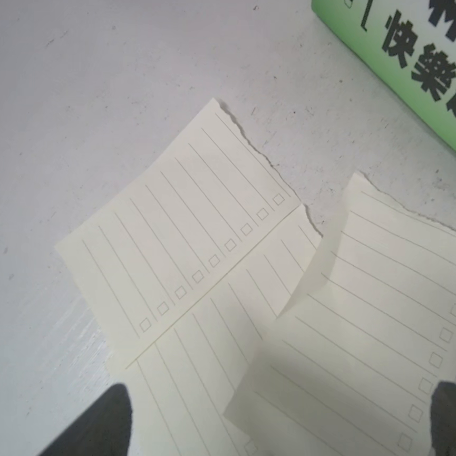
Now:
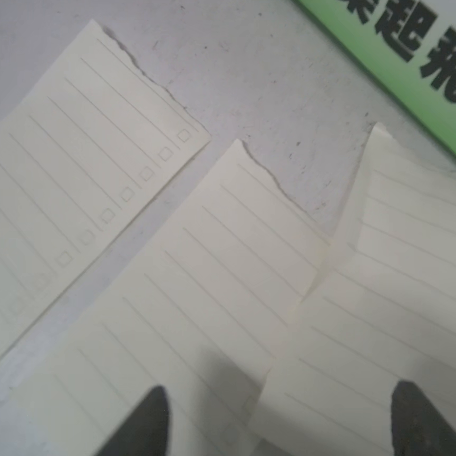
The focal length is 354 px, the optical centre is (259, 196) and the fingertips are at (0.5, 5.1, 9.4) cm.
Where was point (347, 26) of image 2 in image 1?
[421, 100]
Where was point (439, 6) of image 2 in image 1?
out of view
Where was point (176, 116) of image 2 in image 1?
[272, 181]
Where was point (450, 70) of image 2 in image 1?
out of view
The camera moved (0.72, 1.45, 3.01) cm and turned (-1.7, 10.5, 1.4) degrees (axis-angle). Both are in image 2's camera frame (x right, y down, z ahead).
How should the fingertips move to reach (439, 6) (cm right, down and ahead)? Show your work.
In image 1: out of view, so can't triangulate
Depth by eye ~ 11.2 cm
Right of the camera ~ 5.7 cm
Down from the camera ~ -5.7 cm
From the fingertips = (right, down, depth) - fingertips = (5.7, -5.7, 11.2) - (0.5, 5.1, 9.4) = (5.2, -10.8, 1.8) cm
Would closing now pinch that exact spot? no
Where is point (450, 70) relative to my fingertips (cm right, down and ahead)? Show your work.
In image 1: out of view, so can't triangulate
Depth by eye ~ 12.0 cm
Right of the camera ~ 6.5 cm
Down from the camera ~ -4.0 cm
From the fingertips = (right, down, depth) - fingertips = (6.5, -4.0, 12.0) - (0.5, 5.1, 9.4) = (6.0, -9.1, 2.6) cm
Would closing now pinch that exact spot? no
